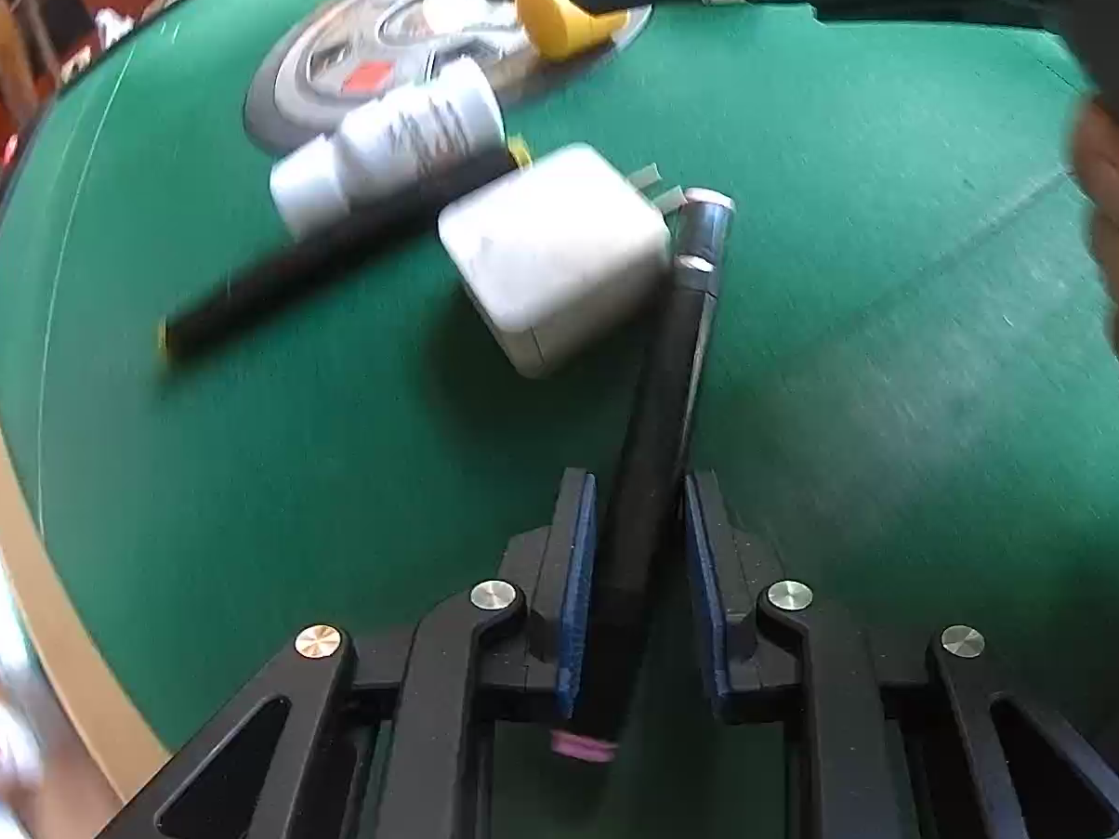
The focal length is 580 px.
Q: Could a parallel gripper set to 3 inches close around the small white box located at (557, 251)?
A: yes
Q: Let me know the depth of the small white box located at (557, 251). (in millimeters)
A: Approximately 125 millimeters.
